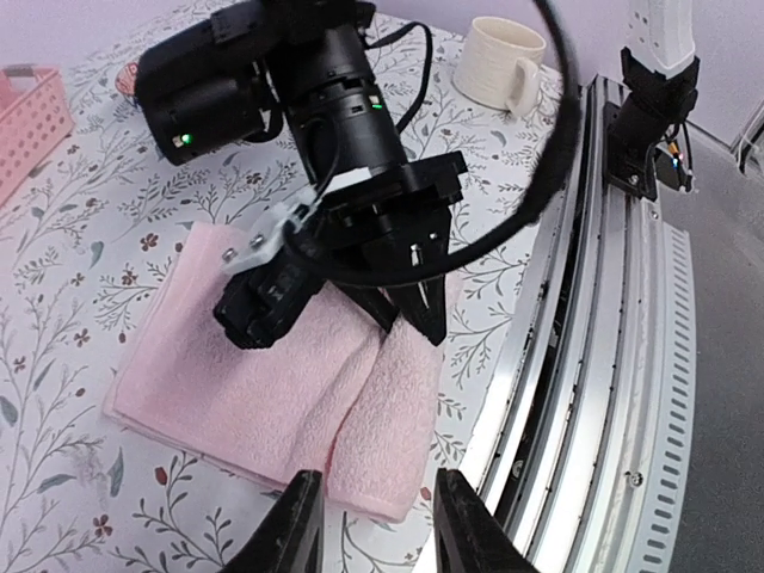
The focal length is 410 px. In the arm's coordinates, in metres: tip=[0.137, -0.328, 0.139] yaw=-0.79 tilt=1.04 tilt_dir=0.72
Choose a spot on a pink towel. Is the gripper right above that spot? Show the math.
Pink towel: at (338, 400)
Going straight down, the gripper lands at: (359, 502)
Gap right in the image ≈ -0.011 m
Gap up in the image ≈ 0.057 m
Image right, in the arm's axes = (cos(yaw), sin(yaw)) = (cos(-0.79), sin(-0.79)) = (0.704, -0.710)
Image up, in the arm's axes = (-sin(yaw), cos(yaw)) = (0.710, 0.704)
Move = gap right × image right + gap up × image up = -0.011 × (0.704, -0.710) + 0.057 × (0.710, 0.704) = (0.033, 0.048) m
Goal = tip + move = (0.137, -0.328) + (0.033, 0.048) = (0.170, -0.280) m
Length of the move = √(0.033² + 0.048²) = 0.058 m
Lined up (within 0.02 m)? 0.058 ≥ 0.02, so no
